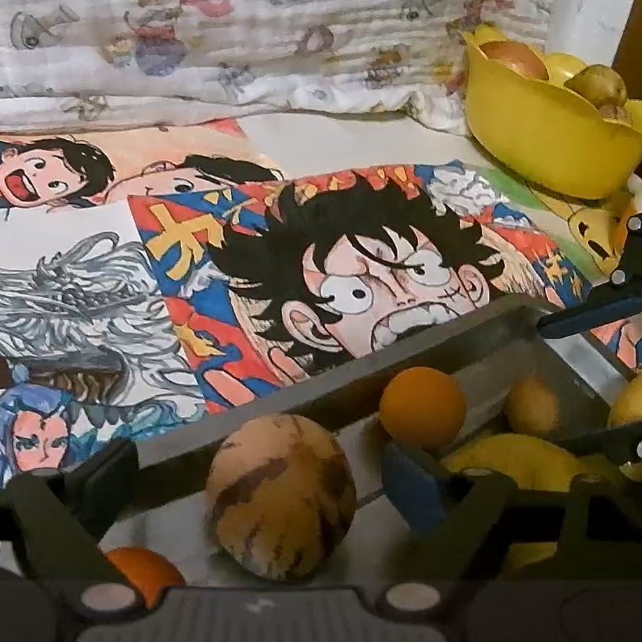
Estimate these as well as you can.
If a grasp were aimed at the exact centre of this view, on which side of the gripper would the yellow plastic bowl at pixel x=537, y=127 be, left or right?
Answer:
Right.
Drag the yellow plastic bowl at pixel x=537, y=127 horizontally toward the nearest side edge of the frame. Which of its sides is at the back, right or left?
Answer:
Left.
